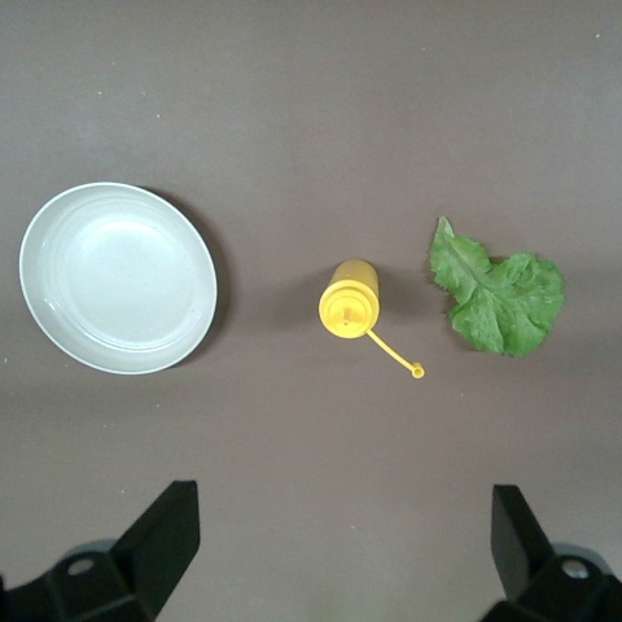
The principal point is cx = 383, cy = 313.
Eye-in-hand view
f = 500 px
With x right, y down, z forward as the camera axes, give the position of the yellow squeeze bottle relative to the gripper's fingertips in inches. [-0.6, -2.6, 8.7]
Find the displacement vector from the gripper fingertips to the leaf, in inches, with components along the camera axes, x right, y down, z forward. [5.8, -2.8, 14.4]
